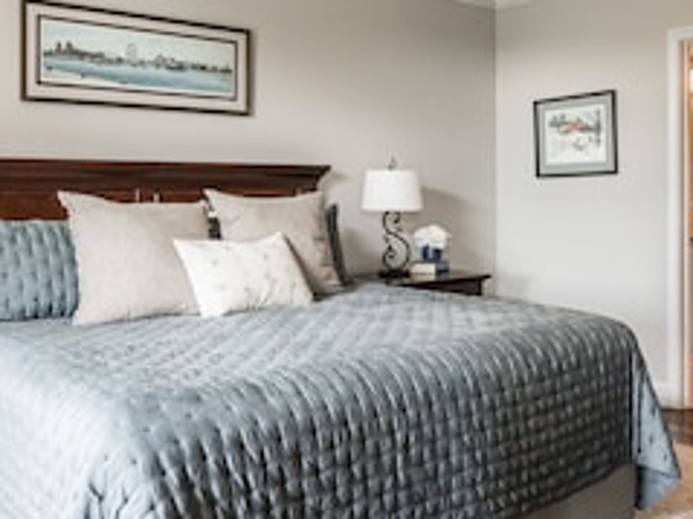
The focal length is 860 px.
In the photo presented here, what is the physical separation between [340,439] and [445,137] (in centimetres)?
350

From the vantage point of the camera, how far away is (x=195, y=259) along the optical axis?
3389 millimetres

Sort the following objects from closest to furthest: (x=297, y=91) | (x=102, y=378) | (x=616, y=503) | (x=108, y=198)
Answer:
(x=102, y=378)
(x=616, y=503)
(x=108, y=198)
(x=297, y=91)

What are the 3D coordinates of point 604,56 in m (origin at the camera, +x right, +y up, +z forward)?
(1.53, 1.20, 4.89)

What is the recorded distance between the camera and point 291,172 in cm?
455

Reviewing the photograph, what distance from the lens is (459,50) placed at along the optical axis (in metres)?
5.39

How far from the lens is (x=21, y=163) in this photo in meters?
3.75

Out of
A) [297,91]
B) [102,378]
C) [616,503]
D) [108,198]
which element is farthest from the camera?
[297,91]

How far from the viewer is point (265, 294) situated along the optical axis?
340 centimetres

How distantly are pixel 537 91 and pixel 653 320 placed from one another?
162cm

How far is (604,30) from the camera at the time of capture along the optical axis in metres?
4.88

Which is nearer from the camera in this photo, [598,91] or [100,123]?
[100,123]

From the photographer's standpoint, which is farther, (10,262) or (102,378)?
(10,262)

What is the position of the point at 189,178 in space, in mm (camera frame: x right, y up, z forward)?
(-732, 399, 4206)

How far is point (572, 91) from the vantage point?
16.7 feet

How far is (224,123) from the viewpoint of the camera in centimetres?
446

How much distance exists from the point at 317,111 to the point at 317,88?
129 millimetres

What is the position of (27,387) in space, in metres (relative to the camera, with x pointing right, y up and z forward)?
(-0.82, -0.33, 2.34)

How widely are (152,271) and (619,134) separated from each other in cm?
286

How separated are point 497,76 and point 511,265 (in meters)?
1.26

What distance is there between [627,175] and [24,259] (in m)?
3.21

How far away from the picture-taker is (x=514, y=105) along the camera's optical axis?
5.49m
